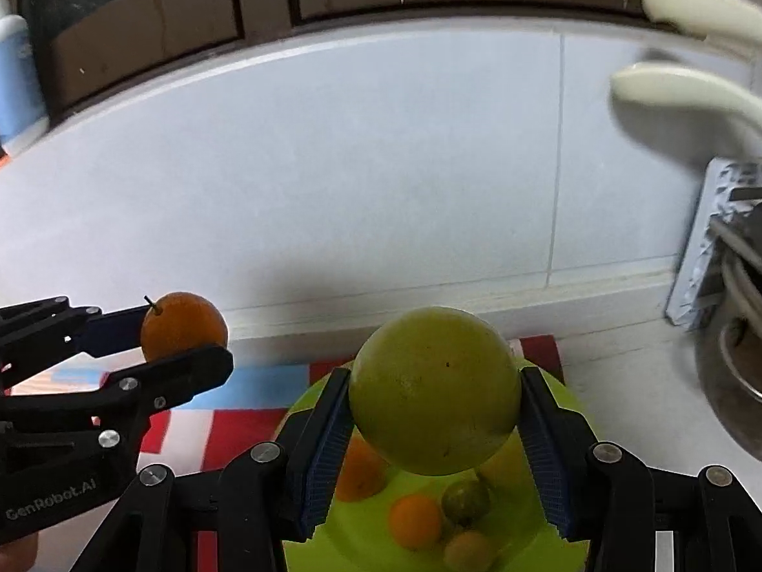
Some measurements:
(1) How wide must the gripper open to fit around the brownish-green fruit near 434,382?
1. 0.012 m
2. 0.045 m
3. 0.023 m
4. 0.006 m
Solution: 2
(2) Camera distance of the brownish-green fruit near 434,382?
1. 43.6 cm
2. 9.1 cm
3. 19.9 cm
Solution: 2
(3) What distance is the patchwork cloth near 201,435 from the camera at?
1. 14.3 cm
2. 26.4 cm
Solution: 2
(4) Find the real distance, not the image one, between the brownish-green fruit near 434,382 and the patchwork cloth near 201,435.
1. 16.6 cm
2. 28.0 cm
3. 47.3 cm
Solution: 2
